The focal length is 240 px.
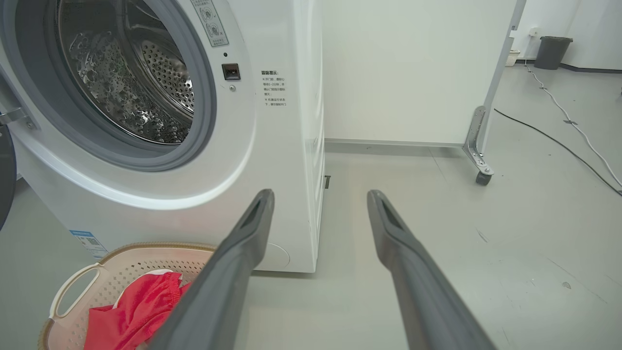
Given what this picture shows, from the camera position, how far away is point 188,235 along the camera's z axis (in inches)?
19.23

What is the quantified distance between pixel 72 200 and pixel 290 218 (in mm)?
445

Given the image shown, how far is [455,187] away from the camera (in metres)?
0.82

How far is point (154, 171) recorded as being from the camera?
424 mm

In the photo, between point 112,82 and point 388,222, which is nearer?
point 388,222

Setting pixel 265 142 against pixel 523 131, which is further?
pixel 523 131

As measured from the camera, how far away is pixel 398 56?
29.84 inches

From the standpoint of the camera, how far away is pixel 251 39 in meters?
0.27

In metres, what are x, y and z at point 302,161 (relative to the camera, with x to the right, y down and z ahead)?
(-0.010, -0.049, 0.363)

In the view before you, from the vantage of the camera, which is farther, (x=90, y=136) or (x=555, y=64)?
(x=555, y=64)

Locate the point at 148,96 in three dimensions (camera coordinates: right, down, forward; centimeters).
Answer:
(-46.8, -28.4, 68.5)

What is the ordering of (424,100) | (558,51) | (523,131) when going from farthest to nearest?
(558,51)
(523,131)
(424,100)

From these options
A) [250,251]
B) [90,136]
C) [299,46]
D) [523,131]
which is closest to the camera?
[250,251]

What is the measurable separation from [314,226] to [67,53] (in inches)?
22.20

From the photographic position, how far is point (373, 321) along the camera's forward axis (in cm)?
48.0

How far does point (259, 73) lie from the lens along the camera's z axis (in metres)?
0.29

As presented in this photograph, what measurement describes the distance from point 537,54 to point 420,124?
285.6 cm

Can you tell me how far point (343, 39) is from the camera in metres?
0.75

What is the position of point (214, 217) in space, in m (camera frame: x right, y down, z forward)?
(-0.179, 0.045, 0.449)

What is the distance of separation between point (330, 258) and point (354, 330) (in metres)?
0.18

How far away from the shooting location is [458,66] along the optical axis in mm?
751

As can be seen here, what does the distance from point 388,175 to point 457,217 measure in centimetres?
27.9

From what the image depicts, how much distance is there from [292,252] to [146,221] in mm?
299
